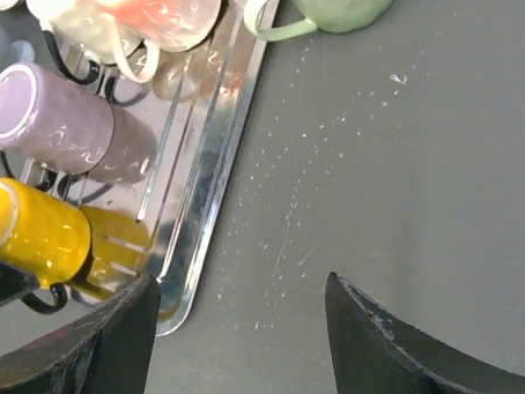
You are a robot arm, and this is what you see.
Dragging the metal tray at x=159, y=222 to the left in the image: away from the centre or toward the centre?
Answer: Away from the centre.
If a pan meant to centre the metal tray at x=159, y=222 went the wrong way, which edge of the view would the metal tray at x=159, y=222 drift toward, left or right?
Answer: Left.
